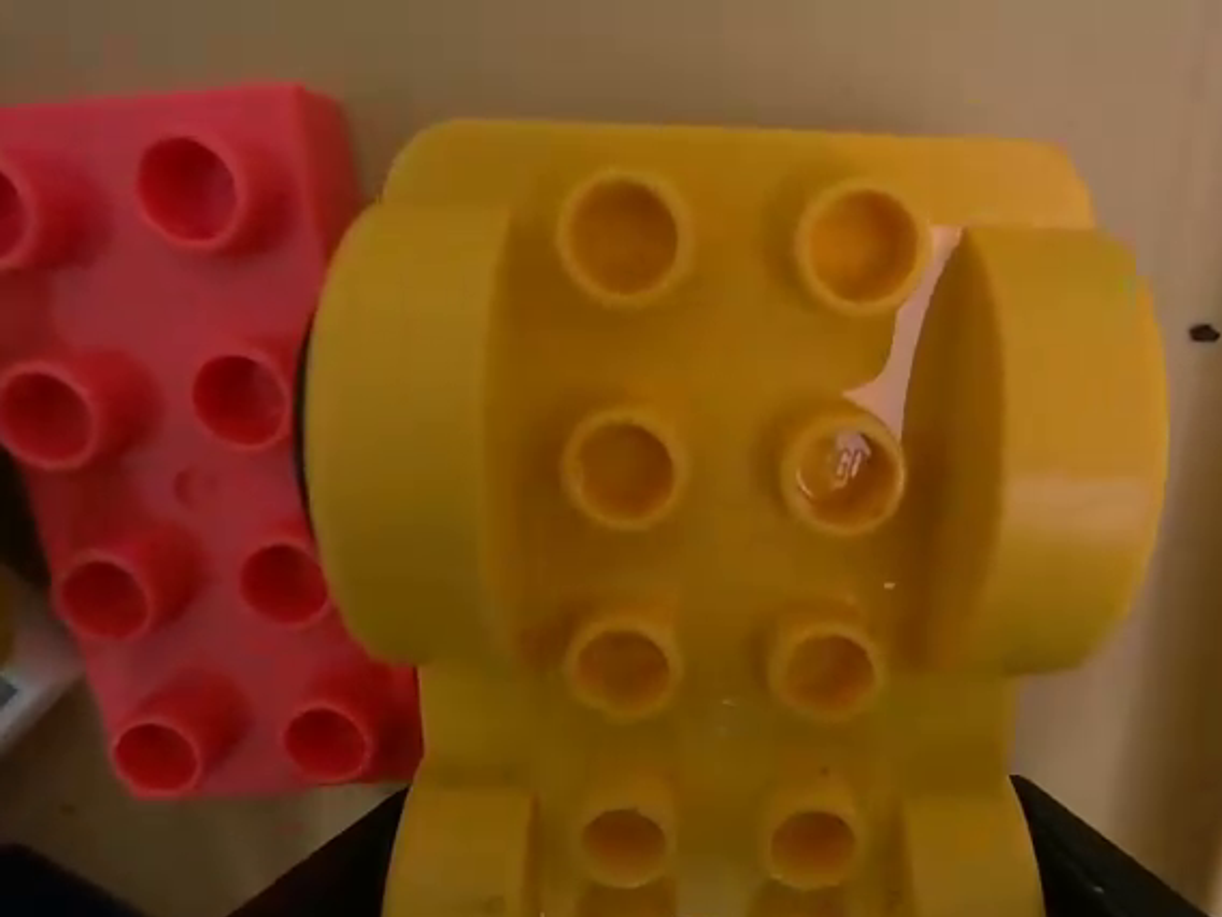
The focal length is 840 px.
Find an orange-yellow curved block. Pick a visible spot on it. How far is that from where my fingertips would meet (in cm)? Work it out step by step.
Where the fingertips would meet: at (711, 829), depth ≈ 9.5 cm
Orange-yellow curved block: at (715, 593), depth ≈ 6.5 cm
Forward = object depth - fingertip depth = 6.5 - 9.5 = -3.0 cm
Right of the fingertips ≈ 0.0 cm
Down from the fingertips ≈ -2.9 cm
Distance = √(forward² + right² + down²) = √((-3.0)² + 0.0² + (-2.9)²) = 4.2 cm
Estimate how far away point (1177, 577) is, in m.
0.088
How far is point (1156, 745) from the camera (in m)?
0.095
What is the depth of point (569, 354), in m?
0.060
